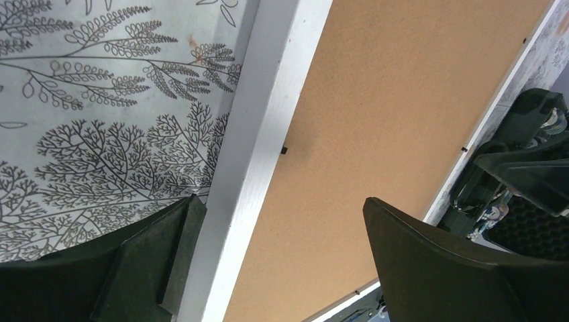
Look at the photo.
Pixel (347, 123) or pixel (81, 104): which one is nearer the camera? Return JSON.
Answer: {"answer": "pixel (81, 104)"}
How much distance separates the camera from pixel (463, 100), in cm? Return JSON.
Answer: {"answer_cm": 30.8}
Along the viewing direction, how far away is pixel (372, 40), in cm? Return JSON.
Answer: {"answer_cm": 16.6}
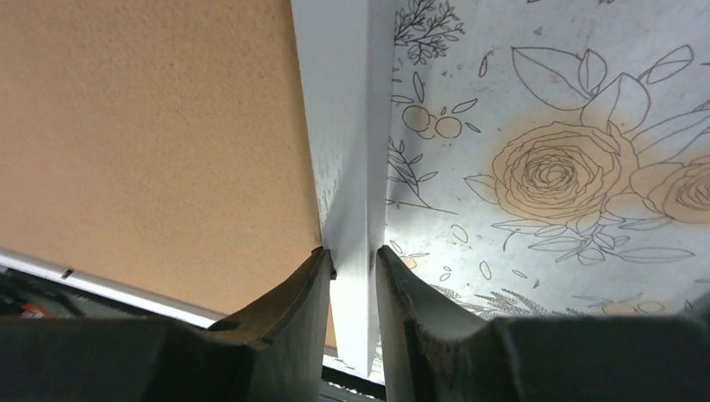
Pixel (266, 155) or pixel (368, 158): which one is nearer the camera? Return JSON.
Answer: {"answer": "pixel (368, 158)"}
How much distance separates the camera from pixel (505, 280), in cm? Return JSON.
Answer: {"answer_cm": 16.2}
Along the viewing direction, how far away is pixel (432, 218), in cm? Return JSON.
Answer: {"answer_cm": 14.9}
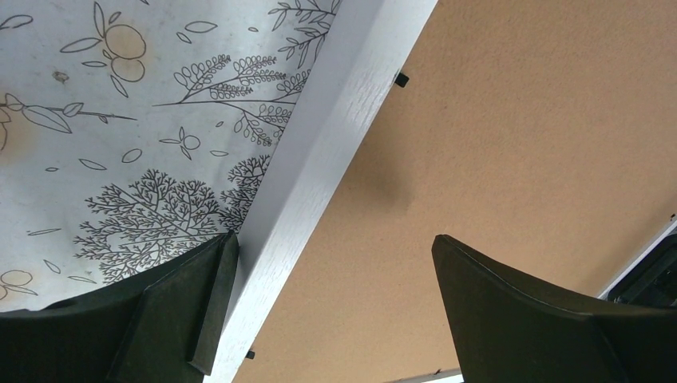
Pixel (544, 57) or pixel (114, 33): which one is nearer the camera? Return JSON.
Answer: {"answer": "pixel (114, 33)"}
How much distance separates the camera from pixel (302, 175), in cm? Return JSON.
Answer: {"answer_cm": 12.9}
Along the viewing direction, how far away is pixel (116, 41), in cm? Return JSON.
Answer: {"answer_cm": 9.9}
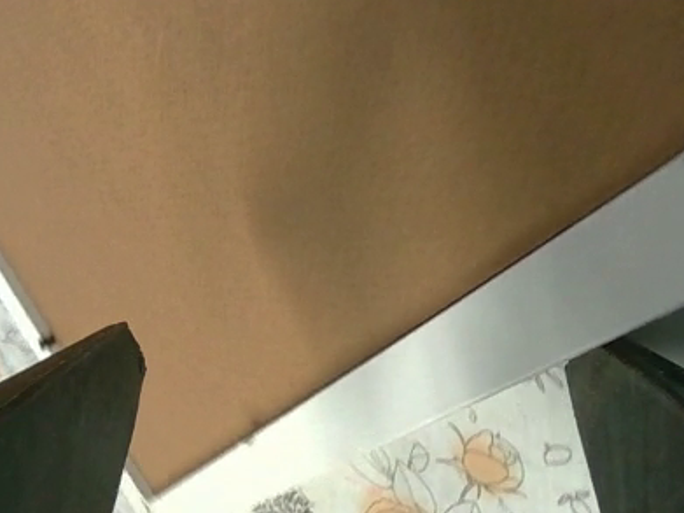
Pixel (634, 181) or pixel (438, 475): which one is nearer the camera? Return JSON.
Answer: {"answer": "pixel (634, 181)"}
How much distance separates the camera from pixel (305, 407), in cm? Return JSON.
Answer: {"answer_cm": 20.7}
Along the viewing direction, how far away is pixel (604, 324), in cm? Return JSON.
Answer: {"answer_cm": 13.0}
